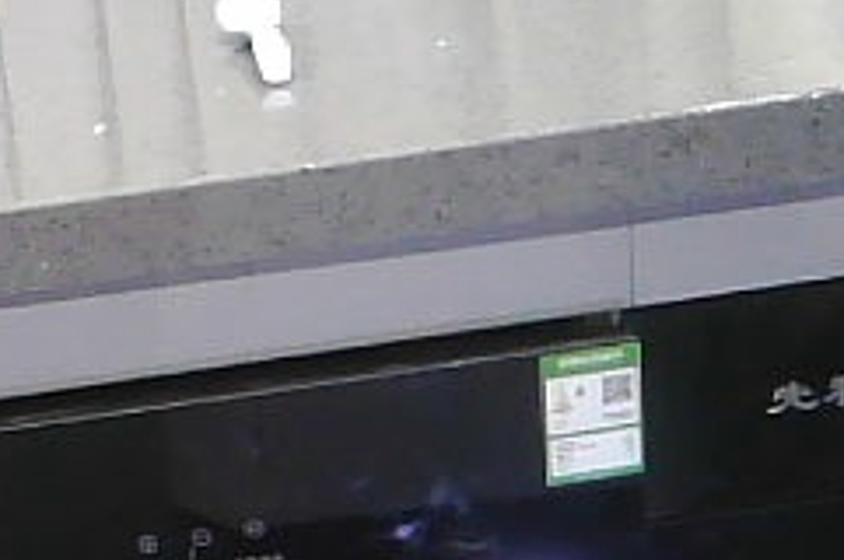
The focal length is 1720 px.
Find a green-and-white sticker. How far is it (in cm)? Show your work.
Position in the image: (597, 407)
Opposite edges: (545, 415), (643, 411)
Apparent span = sqrt((643 - 545)^2 + (415 - 411)^2) = 98 px
Actual span ≈ 4.5 cm
Depth = focal length * actual span / apparent span = 1720 * 4.5 / 98 = 79.0 cm
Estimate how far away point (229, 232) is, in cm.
73.7
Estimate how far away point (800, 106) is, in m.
0.729
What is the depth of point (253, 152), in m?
0.758
